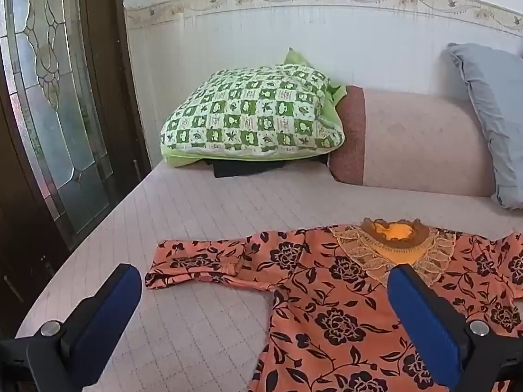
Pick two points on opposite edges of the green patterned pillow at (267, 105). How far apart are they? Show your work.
Physical size ≈ 48.6 cm
Edge pixels: (175, 111), (336, 101)
Apparent size = √((336 - 175)² + (111 - 101)²) = 161 px
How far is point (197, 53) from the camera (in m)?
1.090
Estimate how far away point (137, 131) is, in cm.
120.6
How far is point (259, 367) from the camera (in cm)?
34.2
